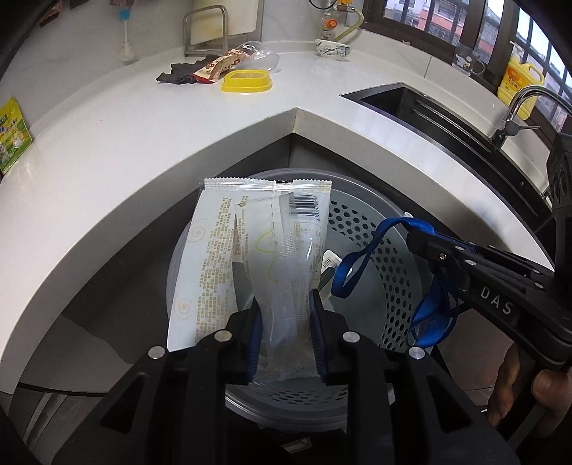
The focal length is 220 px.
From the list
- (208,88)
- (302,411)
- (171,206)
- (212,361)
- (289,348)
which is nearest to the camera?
(212,361)

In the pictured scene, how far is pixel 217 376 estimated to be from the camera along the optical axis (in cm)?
5.6

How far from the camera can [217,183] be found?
16.1 cm

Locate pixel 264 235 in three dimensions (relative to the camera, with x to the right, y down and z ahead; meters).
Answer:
(-0.013, -0.003, 0.129)

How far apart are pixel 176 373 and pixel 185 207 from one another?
16.3 cm

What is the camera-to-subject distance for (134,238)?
0.501 feet

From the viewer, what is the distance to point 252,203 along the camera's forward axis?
0.474ft

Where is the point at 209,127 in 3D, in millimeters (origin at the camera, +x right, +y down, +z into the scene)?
(-72, -106, 177)

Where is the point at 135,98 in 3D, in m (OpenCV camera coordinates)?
(-0.248, -0.233, 0.240)

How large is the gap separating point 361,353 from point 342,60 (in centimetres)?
74.8

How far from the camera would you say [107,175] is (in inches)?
5.27

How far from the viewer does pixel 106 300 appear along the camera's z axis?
15.3cm

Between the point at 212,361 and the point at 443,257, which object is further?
the point at 443,257

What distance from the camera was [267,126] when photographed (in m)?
0.202

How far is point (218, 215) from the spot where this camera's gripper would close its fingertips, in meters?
0.068

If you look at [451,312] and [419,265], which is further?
[419,265]

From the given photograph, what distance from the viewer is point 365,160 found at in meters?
0.212

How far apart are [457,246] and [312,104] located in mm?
218

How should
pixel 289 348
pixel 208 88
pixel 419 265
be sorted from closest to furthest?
pixel 289 348 → pixel 419 265 → pixel 208 88

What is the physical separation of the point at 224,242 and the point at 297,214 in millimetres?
50

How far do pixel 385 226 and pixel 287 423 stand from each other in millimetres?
168

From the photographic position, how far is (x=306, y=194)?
0.155 m

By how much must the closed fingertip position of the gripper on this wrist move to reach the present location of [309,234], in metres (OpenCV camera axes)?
(0.014, -0.038, 0.004)

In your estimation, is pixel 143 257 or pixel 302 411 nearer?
pixel 302 411

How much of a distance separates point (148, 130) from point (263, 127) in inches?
4.87

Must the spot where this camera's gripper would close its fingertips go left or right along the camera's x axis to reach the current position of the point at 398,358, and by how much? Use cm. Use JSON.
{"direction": "right", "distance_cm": 4.3}

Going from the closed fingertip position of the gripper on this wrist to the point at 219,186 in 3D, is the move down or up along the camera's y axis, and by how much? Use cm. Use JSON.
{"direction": "up", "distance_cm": 7.6}
